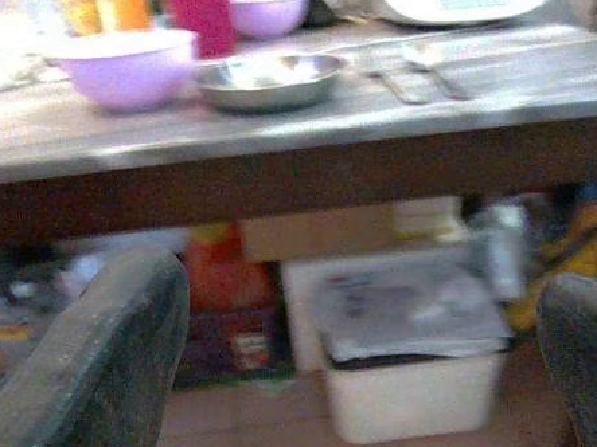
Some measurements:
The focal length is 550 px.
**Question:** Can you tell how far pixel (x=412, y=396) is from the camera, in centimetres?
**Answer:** ~99.4 cm

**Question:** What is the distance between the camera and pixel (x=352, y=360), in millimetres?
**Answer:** ~922 mm

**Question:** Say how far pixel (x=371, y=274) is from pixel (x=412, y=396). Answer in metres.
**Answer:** ~0.242 m

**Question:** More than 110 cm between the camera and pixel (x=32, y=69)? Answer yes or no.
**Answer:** No

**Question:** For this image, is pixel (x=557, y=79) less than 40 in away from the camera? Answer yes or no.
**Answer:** Yes

